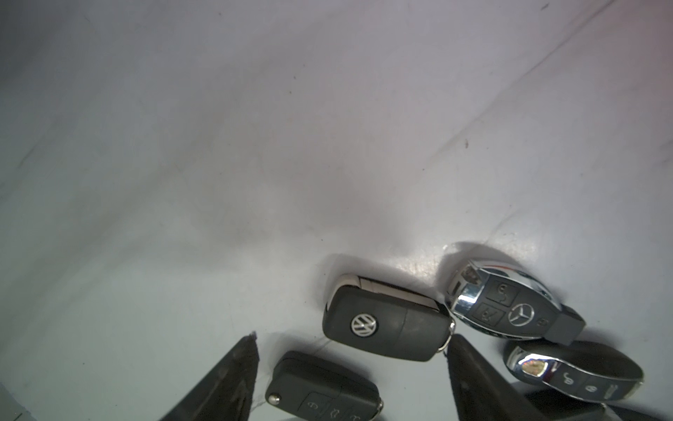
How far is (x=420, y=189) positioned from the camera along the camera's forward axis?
11.0 cm

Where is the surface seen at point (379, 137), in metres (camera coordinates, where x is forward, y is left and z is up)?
(0.102, -0.014, 0.030)

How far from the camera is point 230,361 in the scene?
7.9 centimetres

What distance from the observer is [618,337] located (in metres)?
0.15

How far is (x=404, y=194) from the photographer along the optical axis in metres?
0.11

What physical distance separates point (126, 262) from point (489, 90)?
18.4cm

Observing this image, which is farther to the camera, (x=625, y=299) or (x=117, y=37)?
(x=625, y=299)

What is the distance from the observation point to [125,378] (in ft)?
0.47

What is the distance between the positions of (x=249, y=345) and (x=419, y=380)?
0.390 ft

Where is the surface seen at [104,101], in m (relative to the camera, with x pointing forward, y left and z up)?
(0.094, 0.096, 0.041)

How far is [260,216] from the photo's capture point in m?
0.11

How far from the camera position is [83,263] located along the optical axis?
116 millimetres

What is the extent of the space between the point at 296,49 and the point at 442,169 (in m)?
0.08

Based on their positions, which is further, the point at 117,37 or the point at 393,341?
the point at 393,341

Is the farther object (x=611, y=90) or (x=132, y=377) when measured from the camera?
(x=132, y=377)

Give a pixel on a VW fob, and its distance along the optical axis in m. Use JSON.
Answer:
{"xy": [386, 323], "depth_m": 0.118}

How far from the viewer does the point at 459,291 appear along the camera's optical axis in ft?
0.39

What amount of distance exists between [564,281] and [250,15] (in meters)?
0.19
